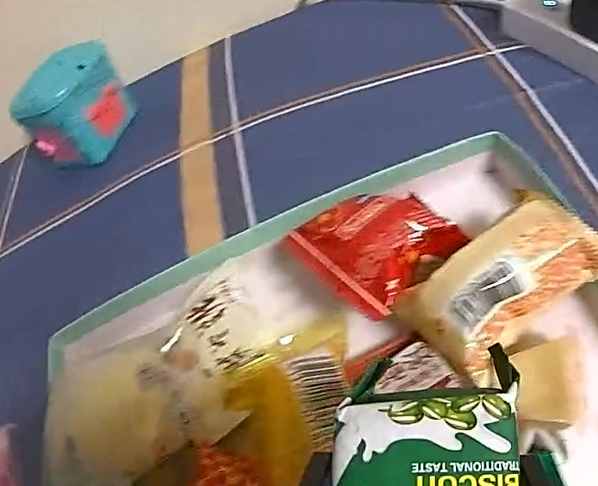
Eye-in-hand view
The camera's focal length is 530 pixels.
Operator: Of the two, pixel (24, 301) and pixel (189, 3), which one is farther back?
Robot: Pixel (189, 3).
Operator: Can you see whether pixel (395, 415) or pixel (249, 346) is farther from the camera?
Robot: Pixel (249, 346).
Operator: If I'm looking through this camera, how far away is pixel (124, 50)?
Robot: Approximately 48.5 cm.
